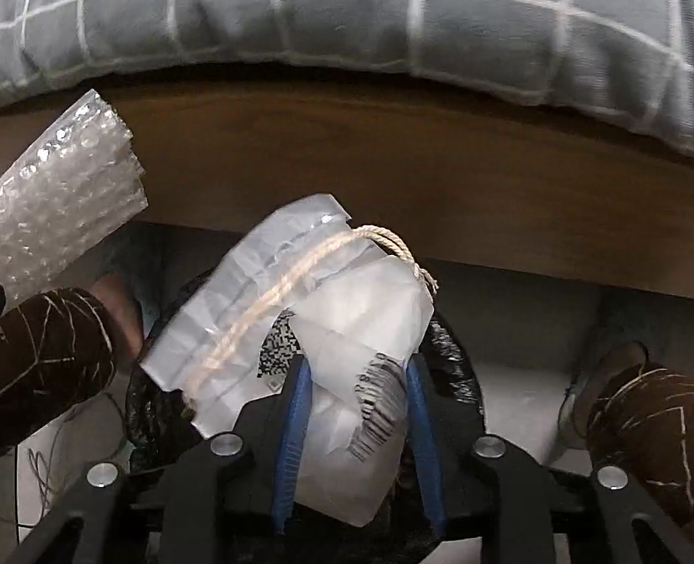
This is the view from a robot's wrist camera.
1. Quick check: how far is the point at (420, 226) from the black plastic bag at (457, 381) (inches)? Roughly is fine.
5 in
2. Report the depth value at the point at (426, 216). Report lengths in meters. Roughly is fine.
0.26 m
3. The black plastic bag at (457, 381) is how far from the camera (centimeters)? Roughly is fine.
29 cm
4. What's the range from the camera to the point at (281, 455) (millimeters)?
78 mm
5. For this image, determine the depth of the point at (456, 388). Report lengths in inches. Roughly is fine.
11 in
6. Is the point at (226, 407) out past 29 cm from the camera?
No
